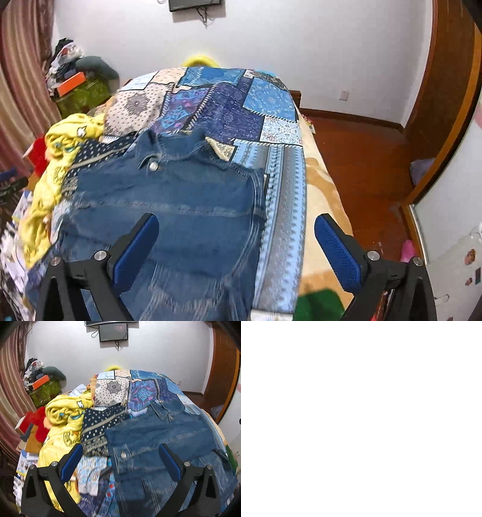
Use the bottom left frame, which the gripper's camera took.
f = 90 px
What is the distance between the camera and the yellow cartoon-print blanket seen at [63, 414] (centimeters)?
It's about 37.2 cm away.
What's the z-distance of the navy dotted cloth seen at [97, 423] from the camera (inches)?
It's roughly 15.4 in from the lens.
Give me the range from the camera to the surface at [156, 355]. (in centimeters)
115.9 cm from the camera.
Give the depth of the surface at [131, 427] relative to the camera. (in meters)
About 0.351 m.
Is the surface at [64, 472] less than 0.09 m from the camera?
yep
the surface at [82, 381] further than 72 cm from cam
yep
